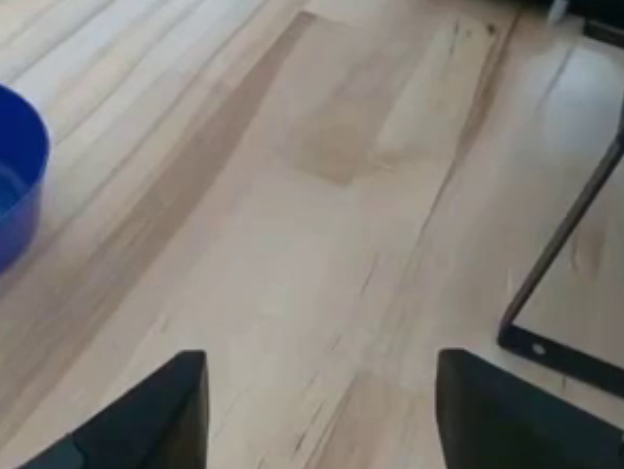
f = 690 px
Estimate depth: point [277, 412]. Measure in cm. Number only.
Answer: 29.0
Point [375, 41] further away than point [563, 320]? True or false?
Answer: true
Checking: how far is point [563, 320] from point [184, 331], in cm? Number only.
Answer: 18.6
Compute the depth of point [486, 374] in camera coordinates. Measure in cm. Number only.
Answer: 9.5
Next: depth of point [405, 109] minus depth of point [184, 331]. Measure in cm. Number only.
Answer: 13.1
